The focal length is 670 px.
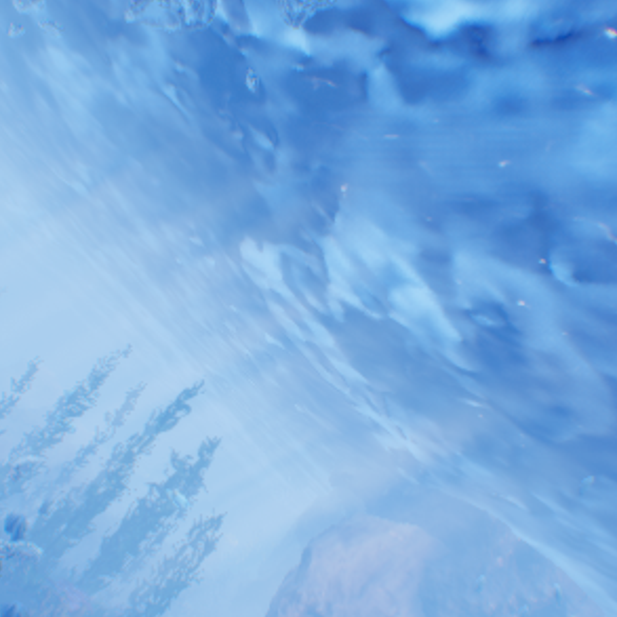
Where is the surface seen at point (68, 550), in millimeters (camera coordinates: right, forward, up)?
(-11117, 29284, -11194)

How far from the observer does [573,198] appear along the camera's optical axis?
10.3 meters

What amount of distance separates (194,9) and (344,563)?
56.5ft

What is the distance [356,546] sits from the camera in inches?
905

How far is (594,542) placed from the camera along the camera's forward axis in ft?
63.9

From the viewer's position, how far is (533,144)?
33.0 feet

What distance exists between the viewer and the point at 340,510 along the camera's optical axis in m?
36.9

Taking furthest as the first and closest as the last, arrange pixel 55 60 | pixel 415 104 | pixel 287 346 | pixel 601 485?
1. pixel 287 346
2. pixel 55 60
3. pixel 601 485
4. pixel 415 104

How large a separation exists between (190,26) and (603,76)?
28.2ft

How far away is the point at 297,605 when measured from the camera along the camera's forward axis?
20.8 metres

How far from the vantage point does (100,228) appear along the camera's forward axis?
1372 inches

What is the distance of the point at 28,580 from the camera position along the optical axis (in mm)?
16432

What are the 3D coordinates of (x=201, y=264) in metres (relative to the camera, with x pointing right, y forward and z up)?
(-4.31, 26.58, 1.61)

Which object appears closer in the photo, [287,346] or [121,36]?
[121,36]

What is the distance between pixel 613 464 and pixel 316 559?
10.4 meters

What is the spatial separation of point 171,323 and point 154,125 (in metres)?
23.0

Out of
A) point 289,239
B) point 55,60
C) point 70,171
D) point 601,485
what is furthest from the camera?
point 70,171

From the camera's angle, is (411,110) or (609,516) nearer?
(411,110)

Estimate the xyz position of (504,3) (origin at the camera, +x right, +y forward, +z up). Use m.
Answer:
(2.30, 8.75, 3.59)

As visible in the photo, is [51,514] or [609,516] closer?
[609,516]

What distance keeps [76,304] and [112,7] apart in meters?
62.3

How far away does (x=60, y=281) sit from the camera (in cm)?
6790

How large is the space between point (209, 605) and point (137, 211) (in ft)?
80.2
